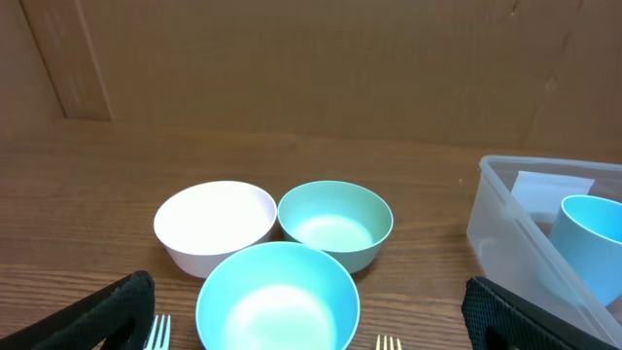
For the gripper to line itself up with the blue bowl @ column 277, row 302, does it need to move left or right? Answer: left
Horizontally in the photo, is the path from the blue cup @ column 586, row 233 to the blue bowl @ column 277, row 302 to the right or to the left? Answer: left
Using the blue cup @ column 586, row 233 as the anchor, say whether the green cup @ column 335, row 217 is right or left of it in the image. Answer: left
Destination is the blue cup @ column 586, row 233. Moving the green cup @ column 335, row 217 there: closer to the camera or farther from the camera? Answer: closer
